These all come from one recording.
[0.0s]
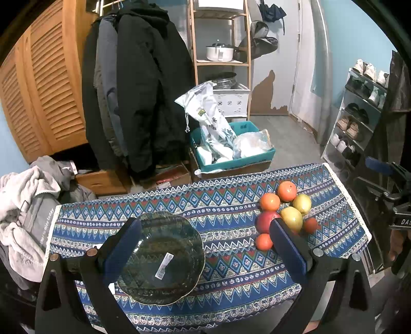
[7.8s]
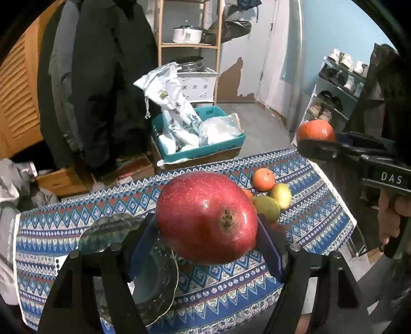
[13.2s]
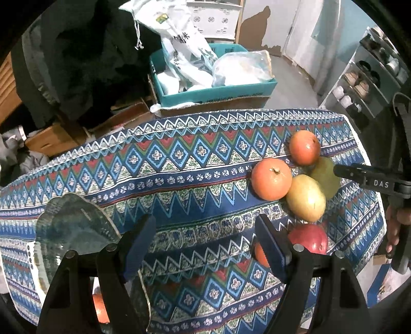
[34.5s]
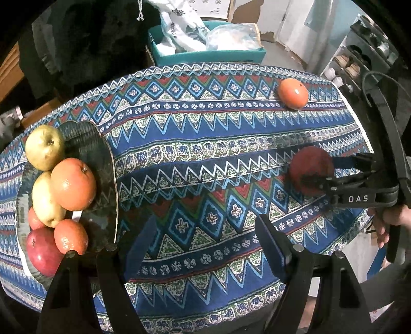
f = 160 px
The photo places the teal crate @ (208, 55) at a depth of 13 inches.
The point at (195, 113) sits 9 inches from the camera.
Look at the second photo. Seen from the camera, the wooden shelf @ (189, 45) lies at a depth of 22 inches.
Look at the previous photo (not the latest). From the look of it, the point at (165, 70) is 15 inches from the camera.
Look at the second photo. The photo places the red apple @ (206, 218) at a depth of 3 inches.
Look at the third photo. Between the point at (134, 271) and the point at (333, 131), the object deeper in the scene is the point at (333, 131).
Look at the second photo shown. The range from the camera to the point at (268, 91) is 64 inches.
